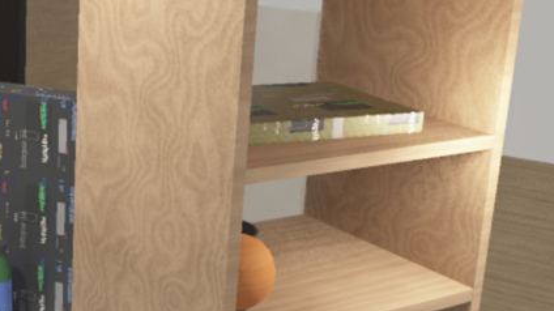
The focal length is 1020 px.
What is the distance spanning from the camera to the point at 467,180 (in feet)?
3.610

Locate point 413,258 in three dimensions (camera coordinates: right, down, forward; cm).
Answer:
(15.2, 11.5, 117.1)

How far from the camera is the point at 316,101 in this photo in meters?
1.062

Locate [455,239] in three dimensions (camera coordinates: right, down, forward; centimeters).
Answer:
(19.0, 9.0, 112.1)

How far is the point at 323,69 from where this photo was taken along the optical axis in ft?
4.115

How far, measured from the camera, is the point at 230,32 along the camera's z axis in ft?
2.760

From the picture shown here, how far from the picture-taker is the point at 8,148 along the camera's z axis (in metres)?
1.309

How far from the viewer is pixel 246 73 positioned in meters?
0.841

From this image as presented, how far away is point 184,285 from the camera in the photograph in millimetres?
935

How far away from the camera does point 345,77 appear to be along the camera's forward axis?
122.6 cm

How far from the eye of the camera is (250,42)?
83.6 centimetres

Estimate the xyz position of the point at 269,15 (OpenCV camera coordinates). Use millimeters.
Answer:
(-18, -340, 2482)
